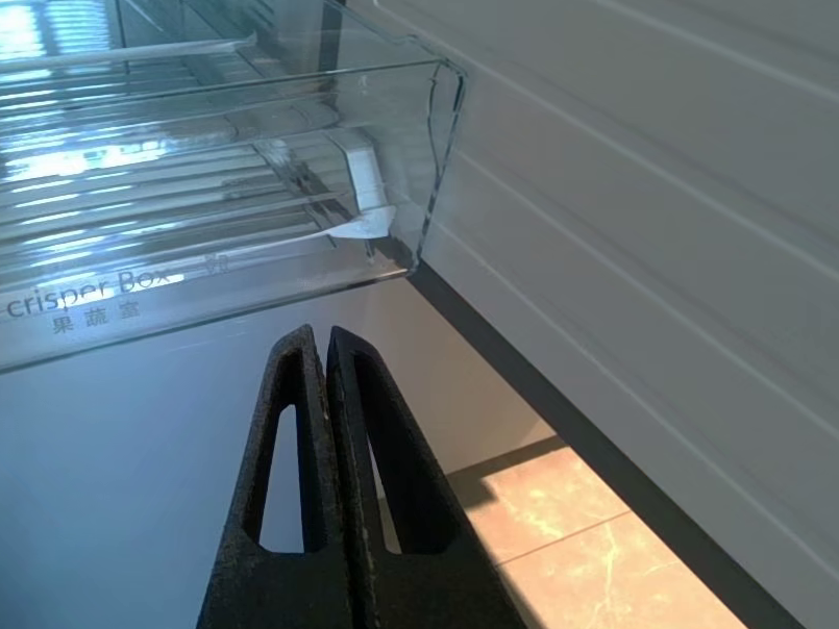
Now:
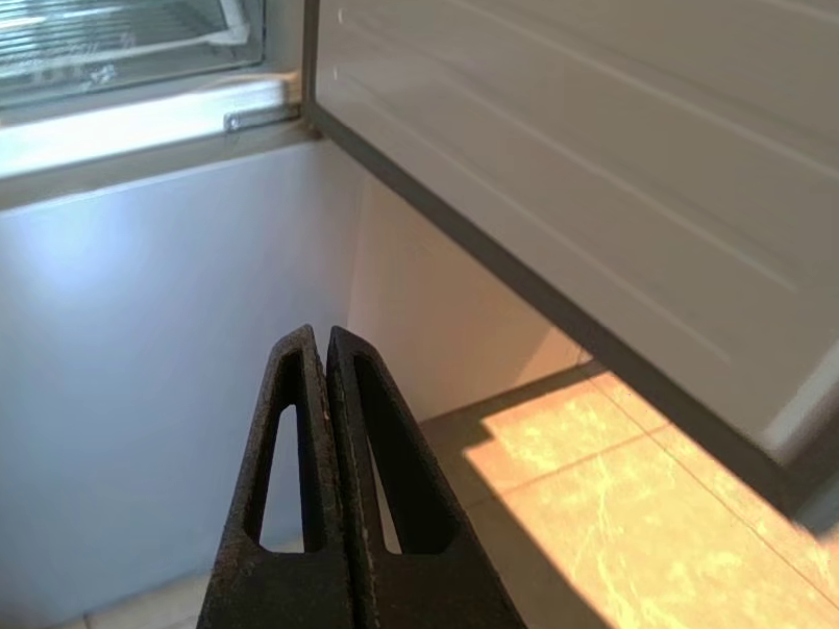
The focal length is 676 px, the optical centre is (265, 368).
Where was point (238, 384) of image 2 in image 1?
[225, 463]
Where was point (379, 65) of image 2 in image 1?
[411, 146]
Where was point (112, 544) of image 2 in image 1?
[78, 623]
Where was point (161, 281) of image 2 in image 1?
[140, 362]
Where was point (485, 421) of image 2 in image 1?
[487, 479]
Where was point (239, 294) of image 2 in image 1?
[230, 372]
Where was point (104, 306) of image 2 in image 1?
[73, 390]
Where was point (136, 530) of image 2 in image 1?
[106, 609]
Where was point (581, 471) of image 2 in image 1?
[587, 539]
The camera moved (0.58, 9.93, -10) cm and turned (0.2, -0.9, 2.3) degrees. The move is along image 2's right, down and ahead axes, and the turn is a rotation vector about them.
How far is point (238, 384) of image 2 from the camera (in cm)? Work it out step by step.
Match in image 1: (225, 463)
Lens distortion: small
Without the rotation = (225, 463) rotated by (-0.2, 0.9, -2.3) degrees = (240, 467)
Disparity in y = 467 − 384 = 83 px
Pixels from centre = 467 − 368 = 99 px
Depth = (focal length × move down − pixels from centre × move ahead) / disparity = (676 × 9.93 − 99 × (-10)) / 83 = (6712.68 − (-990)) / 83 = 7702.68 / 83 = 92.8 cm
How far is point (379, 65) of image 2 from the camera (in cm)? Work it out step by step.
Match in image 1: (411, 146)
Lens distortion: small
Without the rotation = (411, 146) rotated by (-0.2, 0.9, -2.3) degrees = (413, 142)
Disparity in y = 142 − 65 = 77 px
Pixels from centre = 142 − 368 = -226 px
Depth = (focal length × move down − pixels from centre × move ahead) / disparity = (676 × 9.93 − (-226) × (-10)) / 77 = (6712.68 − 2260) / 77 = 4452.68 / 77 = 57.8 cm
